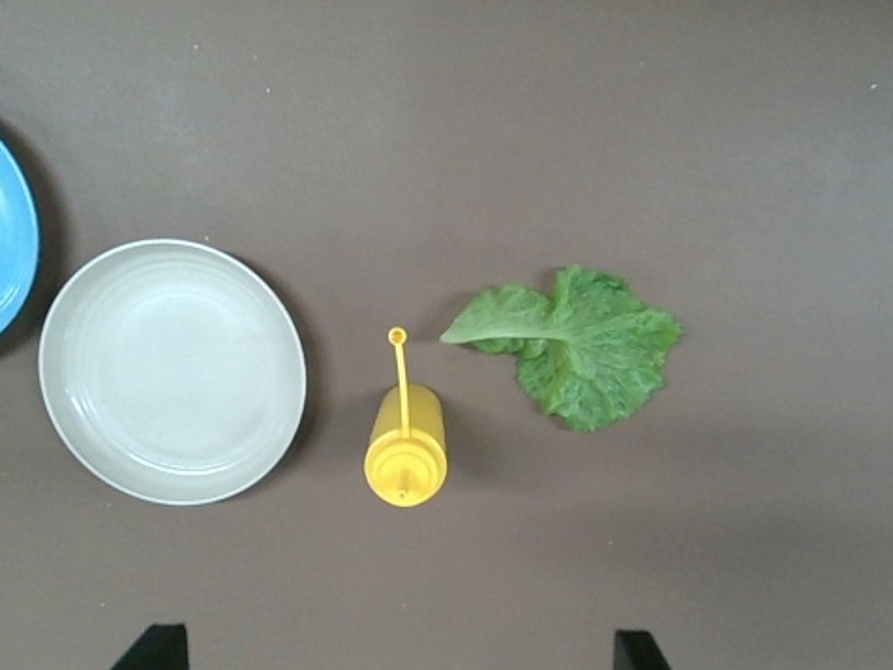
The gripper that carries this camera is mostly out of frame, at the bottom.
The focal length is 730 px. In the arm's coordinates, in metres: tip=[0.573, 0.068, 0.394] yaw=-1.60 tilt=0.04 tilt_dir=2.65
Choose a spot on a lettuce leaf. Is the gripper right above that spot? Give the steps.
Lettuce leaf: at (590, 346)
Spot straight below the gripper: (446, 379)
Offset right in the picture ≈ 0.105 m
Offset up in the picture ≈ 0.026 m
Picture right, in the arm's axes = (cos(yaw), sin(yaw)) = (cos(-1.60), sin(-1.60)) = (-0.029, -1.000)
Picture up, in the arm's axes = (-sin(yaw), cos(yaw)) = (1.000, -0.029)
Move = offset right × picture right + offset up × picture up = 0.105 × (-0.029, -1.000) + 0.026 × (1.000, -0.029) = (0.023, -0.106) m
Goal = tip + move = (0.573, 0.068) + (0.023, -0.106) = (0.596, -0.038) m
Distance to move = √(0.023² + (-0.106)²) = 0.108 m
Lined up (within 0.02 m)? 0.108 ≥ 0.02, so no
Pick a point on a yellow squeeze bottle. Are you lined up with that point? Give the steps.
Yellow squeeze bottle: at (406, 453)
Spot straight below the gripper: (446, 379)
Offset right in the picture ≈ -0.019 m
Offset up in the picture ≈ -0.020 m
Picture right, in the arm's axes = (cos(yaw), sin(yaw)) = (cos(-1.60), sin(-1.60)) = (-0.029, -1.000)
Picture up, in the arm's axes = (-sin(yaw), cos(yaw)) = (1.000, -0.029)
Move = offset right × picture right + offset up × picture up = -0.019 × (-0.029, -1.000) + (-0.020) × (1.000, -0.029) = (-0.019, 0.020) m
Goal = tip + move = (0.573, 0.068) + (-0.019, 0.020) = (0.554, 0.088) m
Distance to move = √((-0.019)² + 0.020²) = 0.028 m
Lined up (within 0.02 m)? 0.028 ≥ 0.02, so no
